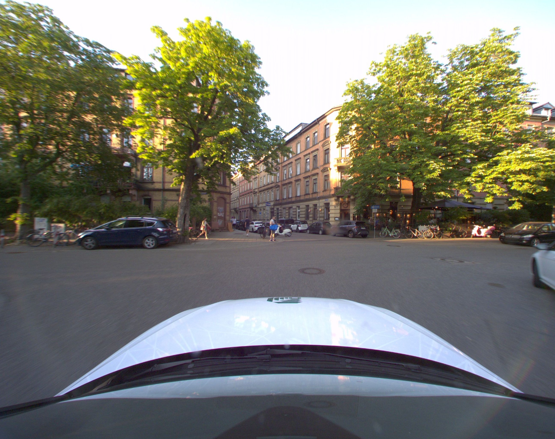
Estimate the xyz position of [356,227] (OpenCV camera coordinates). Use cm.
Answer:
(659, 84, 1822)

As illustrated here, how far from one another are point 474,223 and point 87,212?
31.7 m

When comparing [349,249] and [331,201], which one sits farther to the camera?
[331,201]

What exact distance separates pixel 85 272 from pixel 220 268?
153 inches

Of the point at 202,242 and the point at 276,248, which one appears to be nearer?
the point at 276,248

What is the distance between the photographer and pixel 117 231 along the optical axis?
10.6 meters

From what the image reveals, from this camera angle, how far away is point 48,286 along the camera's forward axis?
15.9 ft

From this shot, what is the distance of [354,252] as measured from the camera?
9.51 m

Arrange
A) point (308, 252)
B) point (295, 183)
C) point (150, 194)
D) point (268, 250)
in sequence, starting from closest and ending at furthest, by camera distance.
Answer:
1. point (308, 252)
2. point (268, 250)
3. point (150, 194)
4. point (295, 183)

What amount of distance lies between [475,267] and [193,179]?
14.4m

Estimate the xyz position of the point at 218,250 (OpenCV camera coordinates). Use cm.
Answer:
(-323, 162, 1063)

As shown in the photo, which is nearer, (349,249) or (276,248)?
(349,249)

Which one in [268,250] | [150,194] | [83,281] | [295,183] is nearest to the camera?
[83,281]

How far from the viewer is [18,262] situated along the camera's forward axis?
24.2 ft

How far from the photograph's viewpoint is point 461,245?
14.0m

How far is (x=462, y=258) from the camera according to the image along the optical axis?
8.58m

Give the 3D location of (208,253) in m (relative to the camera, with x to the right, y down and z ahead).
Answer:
(-3.23, 1.57, 9.24)

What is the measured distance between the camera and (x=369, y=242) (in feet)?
48.3

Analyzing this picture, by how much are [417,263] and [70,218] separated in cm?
2157

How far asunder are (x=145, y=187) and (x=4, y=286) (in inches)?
783

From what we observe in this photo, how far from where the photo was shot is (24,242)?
11.9 m

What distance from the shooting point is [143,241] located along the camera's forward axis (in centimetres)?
1081

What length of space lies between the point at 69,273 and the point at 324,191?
2527cm
